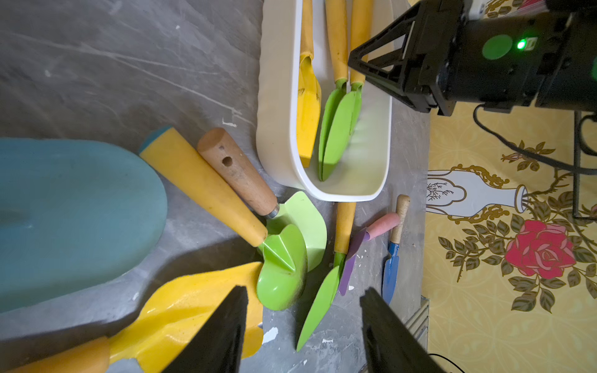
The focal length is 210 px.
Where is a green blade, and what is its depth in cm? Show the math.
Location: (339, 92)
Edges: (318, 165), (340, 79)
Apparent size = sqrt((340 - 318)^2 + (165 - 79)^2) = 89 px
True size: about 9.8 cm
Distance from the camera = focal length * true size / apparent size = 210 * 9.8 / 89 = 23.1 cm
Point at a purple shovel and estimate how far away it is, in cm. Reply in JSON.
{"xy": [388, 220], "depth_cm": 36.9}
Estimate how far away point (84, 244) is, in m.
0.115
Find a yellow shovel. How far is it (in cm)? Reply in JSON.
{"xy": [183, 303], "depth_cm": 14.9}
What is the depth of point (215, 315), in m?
0.074
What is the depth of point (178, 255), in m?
0.152
